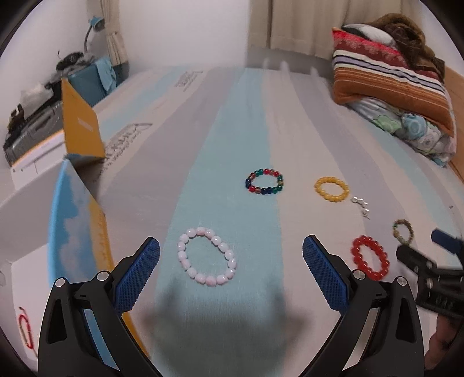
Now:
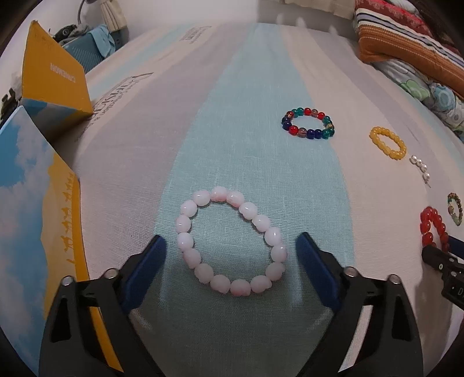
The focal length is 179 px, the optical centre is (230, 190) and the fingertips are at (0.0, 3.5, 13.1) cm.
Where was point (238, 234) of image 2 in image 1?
[210, 253]
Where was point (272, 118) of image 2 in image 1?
[239, 179]
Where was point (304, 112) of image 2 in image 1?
[264, 172]
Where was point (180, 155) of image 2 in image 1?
[178, 205]
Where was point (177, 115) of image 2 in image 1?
[174, 174]
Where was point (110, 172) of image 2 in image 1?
[130, 212]
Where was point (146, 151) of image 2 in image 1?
[155, 200]
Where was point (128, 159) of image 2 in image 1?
[143, 205]
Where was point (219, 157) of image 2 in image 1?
[202, 207]
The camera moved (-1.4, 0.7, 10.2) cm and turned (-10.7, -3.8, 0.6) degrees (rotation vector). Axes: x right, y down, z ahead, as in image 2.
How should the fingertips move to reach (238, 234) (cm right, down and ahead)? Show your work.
Same point in image 1: (210, 253)
Lens distortion: too large to triangulate
Depth by eye ≈ 11.5 cm
Right of the camera = (x − centre x) × depth ÷ focal length = (238 − 230) × 11.5 ÷ 179 = 0.5 cm
Down from the camera = (y − centre y) × depth ÷ focal length = (234 − 190) × 11.5 ÷ 179 = 2.8 cm
From the fingertips = (right, down, depth) − fingertips = (0.5, 2.8, 11.5) − (0.0, 3.5, 13.1) = (0.5, -0.7, -1.6) cm
Is that point where the fingertips would close? yes
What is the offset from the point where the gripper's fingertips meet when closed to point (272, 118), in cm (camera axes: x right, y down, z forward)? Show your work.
Same point in image 1: (239, 179)
Lens distortion: too large to triangulate
Depth by eye ≈ 18.6 cm
Right of the camera ≈ 4.7 cm
Down from the camera ≈ -8.2 cm
From the fingertips = (right, down, depth) − fingertips = (4.7, -8.2, 18.6) − (0.0, 3.5, 13.1) = (4.7, -11.7, 5.5) cm
Is that point where the fingertips would close? no
